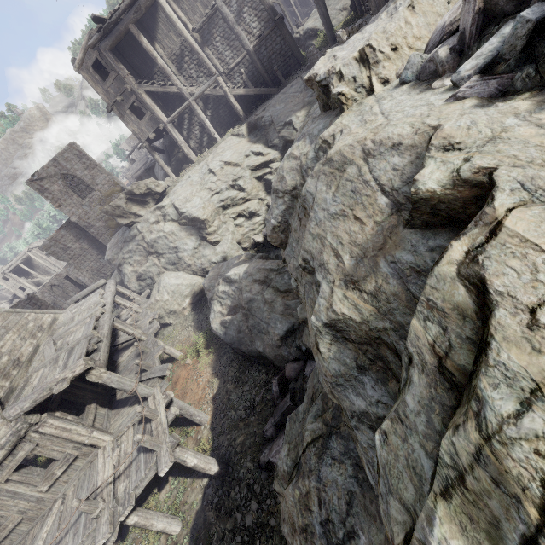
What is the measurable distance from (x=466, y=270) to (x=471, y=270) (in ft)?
0.08

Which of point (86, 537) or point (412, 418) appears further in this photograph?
point (86, 537)

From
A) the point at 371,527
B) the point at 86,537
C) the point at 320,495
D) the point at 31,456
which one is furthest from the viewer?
the point at 31,456

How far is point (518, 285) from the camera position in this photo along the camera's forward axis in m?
1.24

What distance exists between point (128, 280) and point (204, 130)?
12846 millimetres

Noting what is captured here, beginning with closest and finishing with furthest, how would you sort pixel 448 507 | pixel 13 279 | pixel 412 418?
1. pixel 448 507
2. pixel 412 418
3. pixel 13 279

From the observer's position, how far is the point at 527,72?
228cm

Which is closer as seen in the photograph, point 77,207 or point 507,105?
point 507,105

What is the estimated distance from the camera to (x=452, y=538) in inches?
39.8

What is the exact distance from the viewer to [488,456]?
1.00m

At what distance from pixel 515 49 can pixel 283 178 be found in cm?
382

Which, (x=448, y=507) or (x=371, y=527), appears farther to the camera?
(x=371, y=527)

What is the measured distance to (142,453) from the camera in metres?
8.22

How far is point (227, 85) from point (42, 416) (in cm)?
1966

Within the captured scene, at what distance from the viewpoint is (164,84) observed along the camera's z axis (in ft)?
59.2

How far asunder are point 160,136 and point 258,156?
11105 mm

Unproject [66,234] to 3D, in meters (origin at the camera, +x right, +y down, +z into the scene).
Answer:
(-22.56, -4.19, 29.90)

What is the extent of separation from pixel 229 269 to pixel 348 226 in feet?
29.8

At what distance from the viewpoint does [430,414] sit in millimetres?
1398

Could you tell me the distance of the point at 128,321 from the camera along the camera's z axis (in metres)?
17.2

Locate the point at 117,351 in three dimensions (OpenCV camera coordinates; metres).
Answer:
(-8.55, 4.37, 15.05)

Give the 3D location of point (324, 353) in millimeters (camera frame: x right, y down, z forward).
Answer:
(613, 953, 3204)

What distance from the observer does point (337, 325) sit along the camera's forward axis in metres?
3.02
